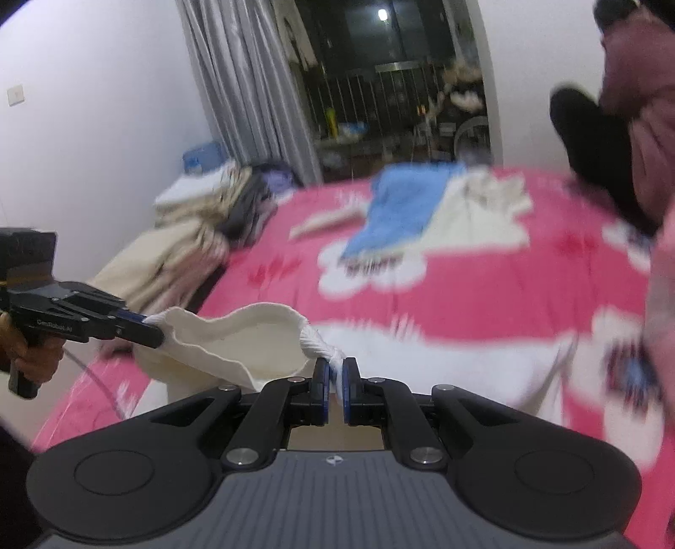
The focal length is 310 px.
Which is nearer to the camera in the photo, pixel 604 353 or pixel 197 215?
pixel 604 353

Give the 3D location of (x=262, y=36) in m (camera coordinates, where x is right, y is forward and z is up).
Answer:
(-0.409, 1.286, 1.411)

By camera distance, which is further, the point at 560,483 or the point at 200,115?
the point at 200,115

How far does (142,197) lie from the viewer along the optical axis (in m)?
1.425

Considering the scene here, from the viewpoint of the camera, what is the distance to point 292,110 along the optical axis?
1561 mm

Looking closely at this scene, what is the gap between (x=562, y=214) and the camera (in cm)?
57.8

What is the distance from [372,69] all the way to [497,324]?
3401mm

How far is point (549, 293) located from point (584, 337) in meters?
0.100

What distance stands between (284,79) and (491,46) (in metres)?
1.178

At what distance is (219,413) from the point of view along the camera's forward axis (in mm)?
73

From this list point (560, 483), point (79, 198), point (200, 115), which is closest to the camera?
point (560, 483)

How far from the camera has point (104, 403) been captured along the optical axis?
39.0cm

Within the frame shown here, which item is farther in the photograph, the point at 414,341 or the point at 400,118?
the point at 400,118

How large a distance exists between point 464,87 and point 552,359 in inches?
82.20

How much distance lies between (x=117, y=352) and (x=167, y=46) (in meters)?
1.991

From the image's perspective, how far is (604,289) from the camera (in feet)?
1.200

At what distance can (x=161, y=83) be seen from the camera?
1391mm

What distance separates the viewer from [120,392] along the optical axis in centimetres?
41.0

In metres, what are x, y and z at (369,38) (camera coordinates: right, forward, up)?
(0.359, 2.615, 2.763)

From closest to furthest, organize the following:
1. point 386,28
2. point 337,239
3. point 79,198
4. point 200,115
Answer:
point 337,239
point 79,198
point 200,115
point 386,28

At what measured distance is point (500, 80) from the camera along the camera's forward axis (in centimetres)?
127.9

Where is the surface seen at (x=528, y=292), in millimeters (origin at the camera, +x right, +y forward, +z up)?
(287, 409, -2)

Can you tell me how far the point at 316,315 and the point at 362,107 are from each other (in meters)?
3.233
